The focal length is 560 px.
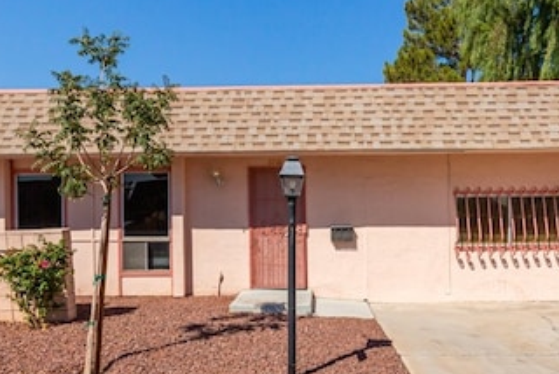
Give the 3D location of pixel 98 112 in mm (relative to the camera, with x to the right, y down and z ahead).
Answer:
(-1689, -680, 5380)

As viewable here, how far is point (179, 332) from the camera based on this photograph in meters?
7.12

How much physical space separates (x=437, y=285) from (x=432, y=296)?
212 mm

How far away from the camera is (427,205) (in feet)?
32.8

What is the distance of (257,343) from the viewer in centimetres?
658

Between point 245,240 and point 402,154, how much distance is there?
3.21 meters

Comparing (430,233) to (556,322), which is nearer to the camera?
(556,322)

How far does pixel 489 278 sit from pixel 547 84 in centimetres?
367

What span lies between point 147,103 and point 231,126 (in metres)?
4.36

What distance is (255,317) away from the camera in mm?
8121

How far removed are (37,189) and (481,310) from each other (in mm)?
8201

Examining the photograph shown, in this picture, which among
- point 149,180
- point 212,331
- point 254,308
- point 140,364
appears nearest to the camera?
point 140,364

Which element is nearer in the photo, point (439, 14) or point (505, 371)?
point (505, 371)

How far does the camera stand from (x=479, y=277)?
32.5 ft

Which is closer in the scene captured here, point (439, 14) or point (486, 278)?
point (486, 278)

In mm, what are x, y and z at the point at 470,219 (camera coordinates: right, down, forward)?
(3485, 605, 10022)

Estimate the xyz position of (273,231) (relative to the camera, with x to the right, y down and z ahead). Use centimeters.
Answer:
(-10, 84, 1021)

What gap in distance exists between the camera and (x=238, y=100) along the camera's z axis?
10.3m

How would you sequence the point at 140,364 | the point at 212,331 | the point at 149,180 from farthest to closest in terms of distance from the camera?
1. the point at 149,180
2. the point at 212,331
3. the point at 140,364

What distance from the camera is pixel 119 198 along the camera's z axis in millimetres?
10214

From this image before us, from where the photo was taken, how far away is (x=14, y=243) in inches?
304

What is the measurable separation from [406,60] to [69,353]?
1790cm

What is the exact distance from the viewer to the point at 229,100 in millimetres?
10277
